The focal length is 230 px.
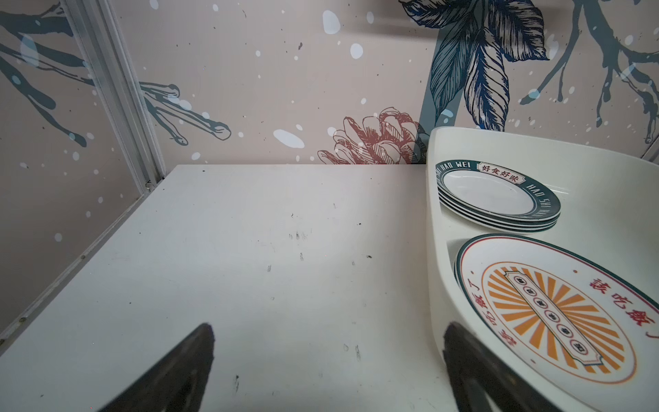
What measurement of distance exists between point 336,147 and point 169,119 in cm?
32.2

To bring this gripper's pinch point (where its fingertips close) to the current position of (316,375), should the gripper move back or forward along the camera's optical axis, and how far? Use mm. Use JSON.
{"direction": "forward", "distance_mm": 89}

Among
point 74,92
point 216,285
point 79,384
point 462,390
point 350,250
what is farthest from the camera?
point 74,92

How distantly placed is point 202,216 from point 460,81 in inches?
21.00

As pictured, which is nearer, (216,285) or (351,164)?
(216,285)

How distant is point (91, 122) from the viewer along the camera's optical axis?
347 millimetres

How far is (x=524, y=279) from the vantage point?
0.256 m

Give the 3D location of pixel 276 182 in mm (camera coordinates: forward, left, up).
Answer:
(426, 95, 32)

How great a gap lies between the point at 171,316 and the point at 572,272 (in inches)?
16.68

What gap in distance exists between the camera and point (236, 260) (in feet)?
0.894

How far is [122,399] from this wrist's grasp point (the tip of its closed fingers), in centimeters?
6.3

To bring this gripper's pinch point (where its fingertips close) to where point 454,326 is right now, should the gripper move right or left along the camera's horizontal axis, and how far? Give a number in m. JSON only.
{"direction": "right", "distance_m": 0.050}

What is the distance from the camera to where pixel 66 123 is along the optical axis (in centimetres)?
31.0

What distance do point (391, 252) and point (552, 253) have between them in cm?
18.6

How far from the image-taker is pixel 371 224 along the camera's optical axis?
0.340 m

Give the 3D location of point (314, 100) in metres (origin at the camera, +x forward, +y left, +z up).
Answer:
(0.452, 0.026, 0.183)

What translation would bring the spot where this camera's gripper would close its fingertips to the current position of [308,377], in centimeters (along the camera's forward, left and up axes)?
(8.7, 1.5, -7.8)

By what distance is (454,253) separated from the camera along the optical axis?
0.295 meters

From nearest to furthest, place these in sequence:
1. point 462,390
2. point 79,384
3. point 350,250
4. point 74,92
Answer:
1. point 462,390
2. point 79,384
3. point 350,250
4. point 74,92

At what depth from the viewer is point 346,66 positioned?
43.3 centimetres

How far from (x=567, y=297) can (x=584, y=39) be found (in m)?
0.524

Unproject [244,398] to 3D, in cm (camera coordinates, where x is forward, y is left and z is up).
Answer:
(16.8, 6.1, -13.4)

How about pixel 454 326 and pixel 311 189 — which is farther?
pixel 311 189

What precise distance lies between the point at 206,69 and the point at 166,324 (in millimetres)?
378

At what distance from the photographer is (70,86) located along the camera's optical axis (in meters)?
0.317

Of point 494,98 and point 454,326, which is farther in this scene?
point 494,98

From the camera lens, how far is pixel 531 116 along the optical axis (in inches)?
20.78
